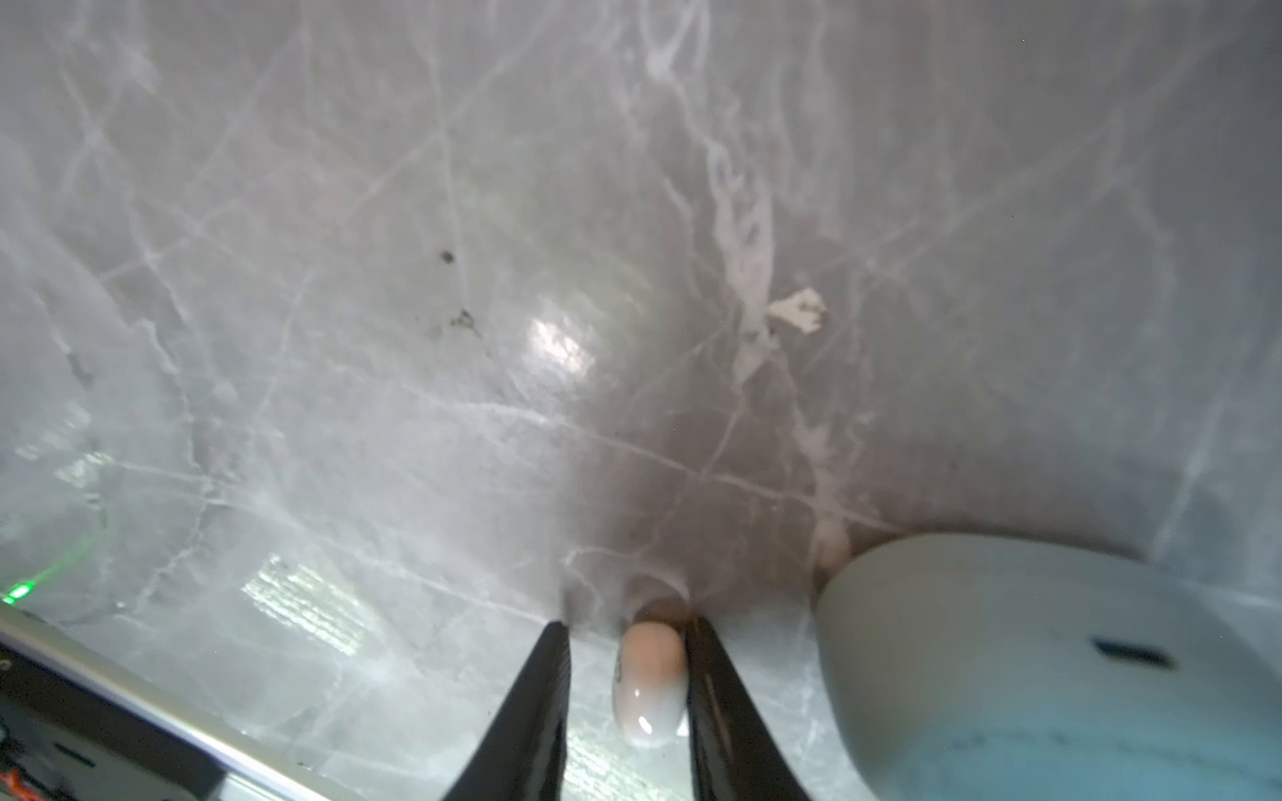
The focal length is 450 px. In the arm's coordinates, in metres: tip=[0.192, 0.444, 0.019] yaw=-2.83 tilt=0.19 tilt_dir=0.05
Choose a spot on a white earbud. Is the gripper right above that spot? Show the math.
White earbud: pixel (648, 684)
Going straight down, the gripper lands at: (621, 644)
Error right in the image ≈ 0.006 m
Error up in the image ≈ 0.000 m
Image right, in the arm's axes = (cos(yaw), sin(yaw)) = (cos(-2.83), sin(-2.83)) = (-0.952, -0.307)
Image up, in the arm's axes = (-sin(yaw), cos(yaw)) = (0.307, -0.952)
Move = error right · image right + error up · image up = 0.006 · (-0.952, -0.307) + 0.000 · (0.307, -0.952) = (-0.006, -0.002) m
New position = tip + move = (0.192, 0.444) + (-0.006, -0.002) = (0.186, 0.442) m
Length of the move = √((-0.006)² + (-0.002)²) = 0.006 m
Lined up (within 0.02 m)? 0.006 < 0.02, so yes
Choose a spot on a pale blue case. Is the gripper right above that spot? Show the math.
Pale blue case: pixel (1040, 659)
Going straight down, the gripper lands at: (621, 644)
Error right in the image ≈ 0.056 m
Error up in the image ≈ 0.033 m (measured in the arm's xy plane; from this camera angle, the point appears below the landing spot)
Image right, in the arm's axes = (cos(yaw), sin(yaw)) = (cos(-2.83), sin(-2.83)) = (-0.952, -0.307)
Image up, in the arm's axes = (-sin(yaw), cos(yaw)) = (0.307, -0.952)
Move = error right · image right + error up · image up = 0.056 · (-0.952, -0.307) + 0.033 · (0.307, -0.952) = (-0.043, -0.049) m
New position = tip + move = (0.192, 0.444) + (-0.043, -0.049) = (0.149, 0.395) m
Length of the move = √((-0.043)² + (-0.049)²) = 0.065 m
Lined up (within 0.02 m)? 0.065 ≥ 0.02, so no
